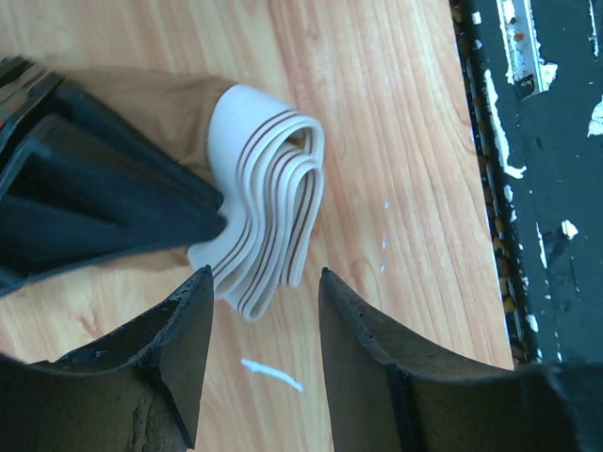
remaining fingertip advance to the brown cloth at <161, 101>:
7.8 cm
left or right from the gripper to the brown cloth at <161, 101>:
left
